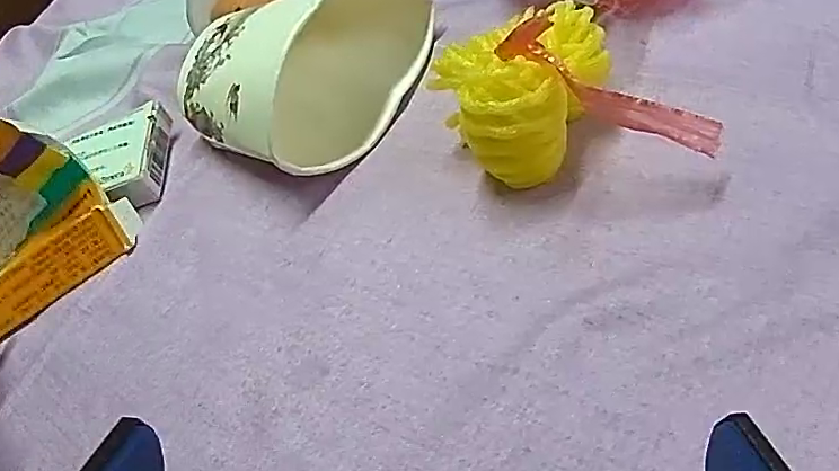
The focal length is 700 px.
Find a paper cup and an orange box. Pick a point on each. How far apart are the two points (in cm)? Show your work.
Paper cup: pixel (311, 73), depth ≈ 21.6 cm
Orange box: pixel (18, 231), depth ≈ 22.5 cm
Difference in the image plane ≈ 12.6 cm
Depth difference = 22.5 − 21.6 = 0.9 cm
Straight-line distance = √(difference in the image plane² + depth difference²) = √(12.6² + 0.9²) = 12.6 cm
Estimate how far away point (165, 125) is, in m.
0.283
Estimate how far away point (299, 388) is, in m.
0.176
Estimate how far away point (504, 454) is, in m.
0.146
